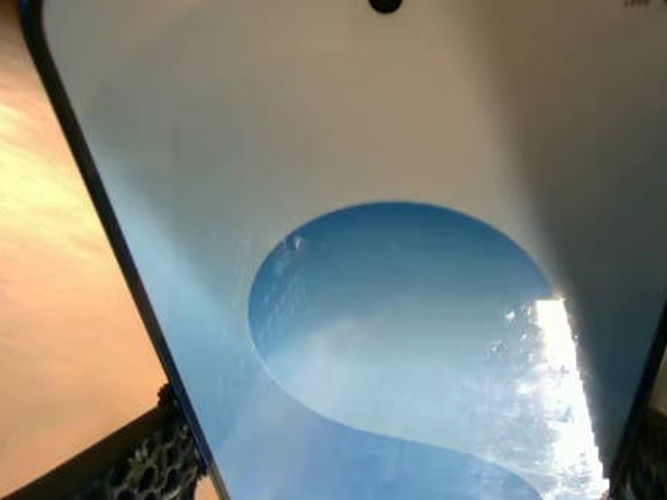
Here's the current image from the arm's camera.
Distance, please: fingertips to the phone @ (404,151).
0.055 m
